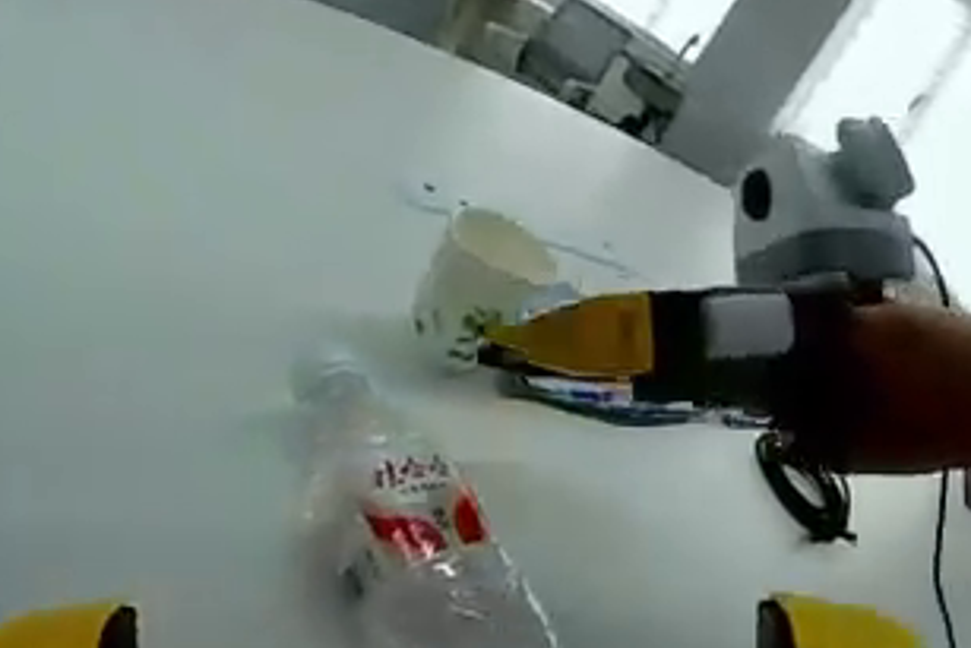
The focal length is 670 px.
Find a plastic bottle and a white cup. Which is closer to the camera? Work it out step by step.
Plastic bottle: pixel (450, 627), depth ≈ 21.1 cm
White cup: pixel (494, 263), depth ≈ 37.8 cm
Compare the depths: 21.1 < 37.8
Answer: plastic bottle
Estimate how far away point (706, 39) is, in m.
3.124
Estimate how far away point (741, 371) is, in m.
0.215
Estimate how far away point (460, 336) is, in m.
0.373
